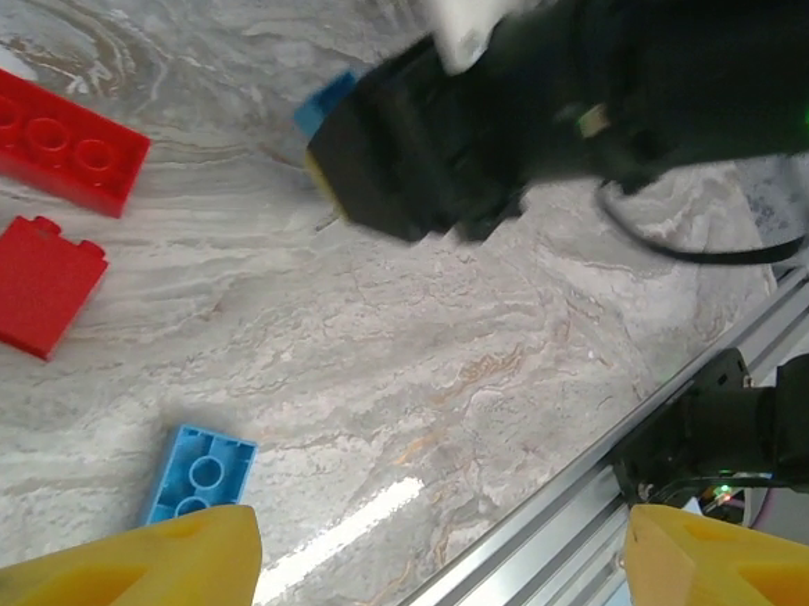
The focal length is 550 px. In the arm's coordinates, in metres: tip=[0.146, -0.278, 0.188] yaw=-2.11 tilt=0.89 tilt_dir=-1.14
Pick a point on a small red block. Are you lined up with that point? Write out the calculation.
Small red block: pixel (39, 282)
Going straight down, the gripper lands at: (220, 495)
Error right in the image ~ -0.071 m
Error up in the image ~ 0.073 m
Image right, in the arm's axes = (cos(yaw), sin(yaw)) = (cos(-2.11), sin(-2.11)) = (-0.513, -0.858)
Image up, in the arm's axes = (-sin(yaw), cos(yaw)) = (0.858, -0.513)
Move = error right * image right + error up * image up = -0.071 * (-0.513, -0.858) + 0.073 * (0.858, -0.513) = (0.099, 0.023) m
Goal = tip + move = (0.146, -0.278) + (0.099, 0.023) = (0.245, -0.255) m
Length of the move = sqrt(0.099**2 + 0.023**2) = 0.102 m
Lined up (within 0.02 m)? 0.102 >= 0.02, so no
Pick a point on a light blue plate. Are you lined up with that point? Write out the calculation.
Light blue plate: pixel (200, 476)
Going straight down, the gripper lands at: (220, 495)
Error right in the image ~ -0.008 m
Error up in the image ~ 0.008 m
Image right, in the arm's axes = (cos(yaw), sin(yaw)) = (cos(-2.11), sin(-2.11)) = (-0.513, -0.858)
Image up, in the arm's axes = (-sin(yaw), cos(yaw)) = (0.858, -0.513)
Move = error right * image right + error up * image up = -0.008 * (-0.513, -0.858) + 0.008 * (0.858, -0.513) = (0.011, 0.003) m
Goal = tip + move = (0.146, -0.278) + (0.011, 0.003) = (0.157, -0.275) m
Length of the move = sqrt(0.011**2 + 0.003**2) = 0.011 m
Lined up (within 0.02 m)? 0.011 < 0.02, so yes
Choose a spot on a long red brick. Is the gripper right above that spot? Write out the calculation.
Long red brick: pixel (61, 136)
Going straight down, the gripper lands at: (220, 495)
Error right in the image ~ -0.074 m
Error up in the image ~ 0.133 m
Image right, in the arm's axes = (cos(yaw), sin(yaw)) = (cos(-2.11), sin(-2.11)) = (-0.513, -0.858)
Image up, in the arm's axes = (-sin(yaw), cos(yaw)) = (0.858, -0.513)
Move = error right * image right + error up * image up = -0.074 * (-0.513, -0.858) + 0.133 * (0.858, -0.513) = (0.152, -0.005) m
Goal = tip + move = (0.146, -0.278) + (0.152, -0.005) = (0.298, -0.283) m
Length of the move = sqrt(0.152**2 + (-0.005)**2) = 0.152 m
Lined up (within 0.02 m)? 0.152 >= 0.02, so no
